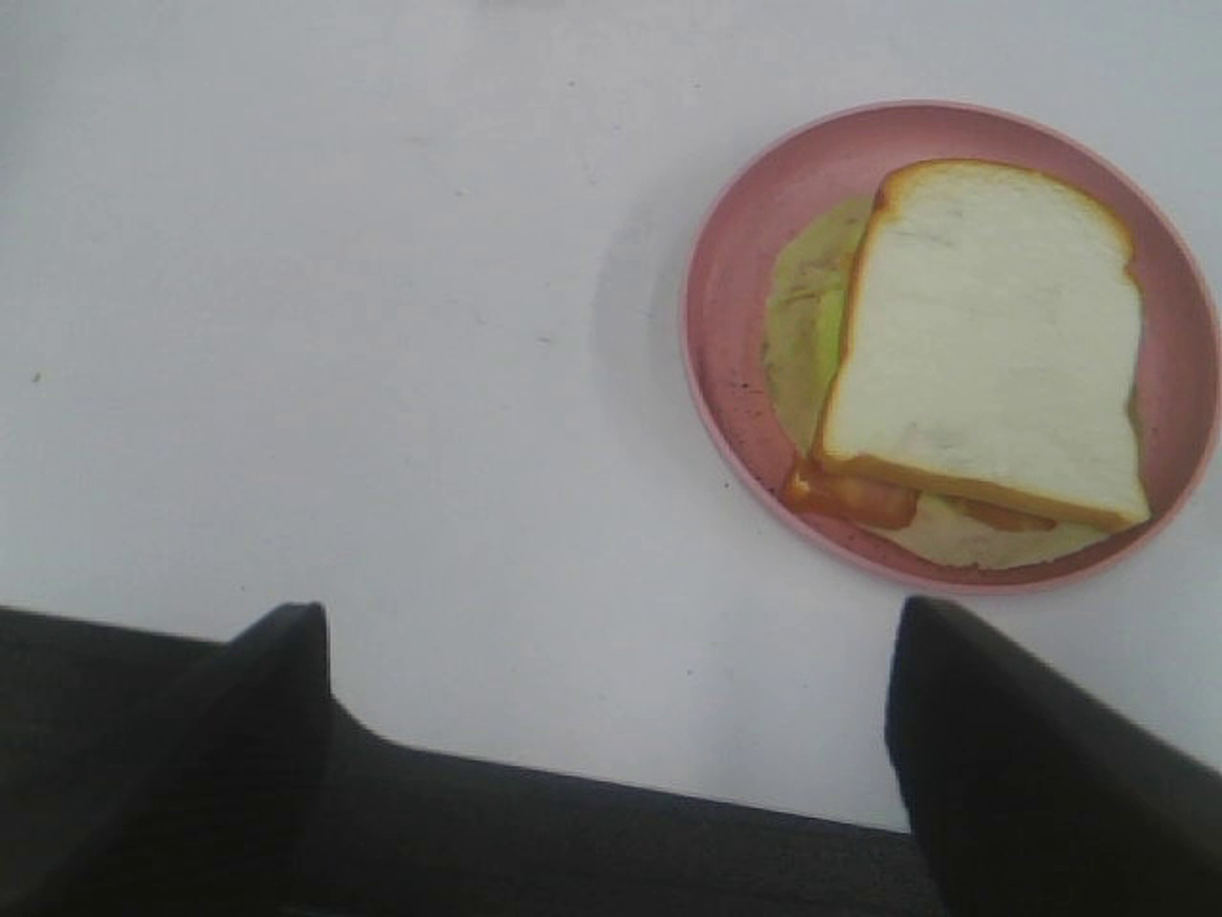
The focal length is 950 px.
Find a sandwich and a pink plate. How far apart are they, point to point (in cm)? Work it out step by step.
Sandwich: at (951, 325), depth ~ 34.6 cm
Pink plate: at (837, 157), depth ~ 41.3 cm
Difference across the image ~ 8.3 cm
Depth difference = 41.3 - 34.6 = 6.7 cm
Straight-line distance = sqrt(difference across the image**2 + depth difference**2) = sqrt(8.3**2 + 6.7**2) = 10.7 cm
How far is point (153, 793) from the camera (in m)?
0.076
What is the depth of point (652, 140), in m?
0.435
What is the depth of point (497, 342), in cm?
40.0
